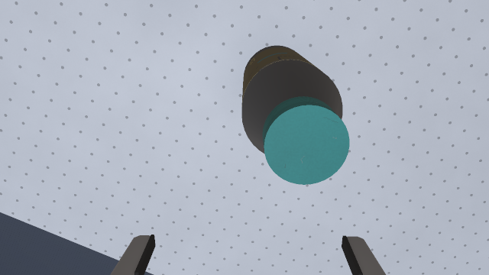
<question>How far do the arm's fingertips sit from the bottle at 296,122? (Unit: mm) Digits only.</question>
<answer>44</answer>
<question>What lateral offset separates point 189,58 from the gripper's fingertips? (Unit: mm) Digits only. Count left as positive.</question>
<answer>42</answer>
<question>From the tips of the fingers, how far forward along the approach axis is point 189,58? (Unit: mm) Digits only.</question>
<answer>147</answer>
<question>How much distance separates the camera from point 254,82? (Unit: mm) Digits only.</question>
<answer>155</answer>
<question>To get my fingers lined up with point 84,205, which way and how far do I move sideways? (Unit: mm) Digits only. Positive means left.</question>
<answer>135</answer>
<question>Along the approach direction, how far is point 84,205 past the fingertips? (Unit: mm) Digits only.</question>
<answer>146</answer>
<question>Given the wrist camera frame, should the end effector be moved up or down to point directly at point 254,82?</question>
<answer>up</answer>
